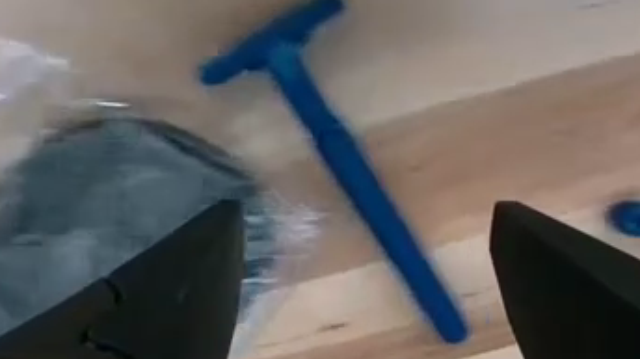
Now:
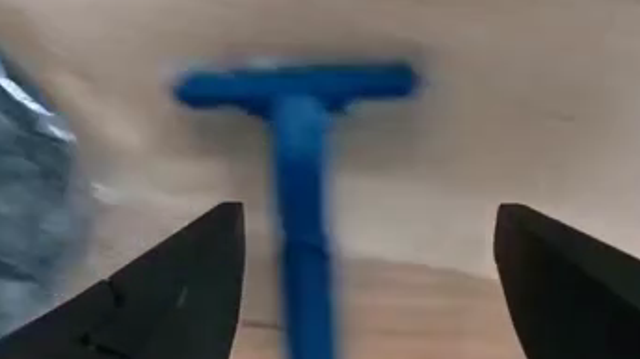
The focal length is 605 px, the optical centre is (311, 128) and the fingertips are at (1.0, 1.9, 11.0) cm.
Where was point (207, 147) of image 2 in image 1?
[244, 103]
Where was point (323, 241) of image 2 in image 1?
[340, 125]
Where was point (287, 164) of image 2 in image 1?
[290, 91]
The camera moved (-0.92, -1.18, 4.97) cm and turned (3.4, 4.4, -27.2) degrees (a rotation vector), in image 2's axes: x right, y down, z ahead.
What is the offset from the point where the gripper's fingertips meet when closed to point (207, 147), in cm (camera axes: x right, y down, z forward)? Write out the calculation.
In image 1: (244, 103)
Lens distortion: small
Without the rotation = (244, 103) rotated by (-3.4, -4.4, 27.2) degrees = (209, 99)
Disparity in y = 99 − 147 = -48 px
Pixels from centre = 99 − 128 = -29 px
Depth = (focal length × move down − pixels from centre × move ahead) ÷ disparity = (605 × (-1.18) − (-29) × 4.97) ÷ (-48) = (-713.9 − (-144.13)) ÷ (-48) = -569.77 ÷ (-48) = 11.9 cm
Right of the camera = (x − centre x) × depth ÷ focal length = (207 − 311) × 11.9 ÷ 605 = -2.0 cm
Down from the camera = (y − centre y) × depth ÷ focal length = (147 − 128) × 11.9 ÷ 605 = 0.4 cm
From the fingertips = (right, down, depth) − fingertips = (-2.0, 0.4, 11.9) − (1.0, 1.9, 11.0) = (-3.0, -1.5, 0.9) cm
Would closing now pinch that exact spot? maybe
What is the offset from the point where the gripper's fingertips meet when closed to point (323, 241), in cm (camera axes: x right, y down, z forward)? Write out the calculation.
In image 1: (340, 125)
Lens distortion: small
Without the rotation = (340, 125) rotated by (-3.4, -4.4, 27.2) degrees = (285, 162)
Disparity in y = 162 − 241 = -79 px
Pixels from centre = 162 − 128 = 34 px
Depth = (focal length × move down − pixels from centre × move ahead) ÷ disparity = (605 × (-1.18) − 34 × 4.97) ÷ (-79) = (-713.9 − 168.98) ÷ (-79) = -882.88 ÷ (-79) = 11.2 cm
Right of the camera = (x − centre x) × depth ÷ focal length = (323 − 311) × 11.2 ÷ 605 = 0.2 cm
Down from the camera = (y − centre y) × depth ÷ focal length = (241 − 128) × 11.2 ÷ 605 = 2.1 cm
From the fingertips = (right, down, depth) − fingertips = (0.2, 2.1, 11.2) − (1.0, 1.9, 11.0) = (-0.8, 0.2, 0.2) cm
Would closing now pinch that exact spot? yes
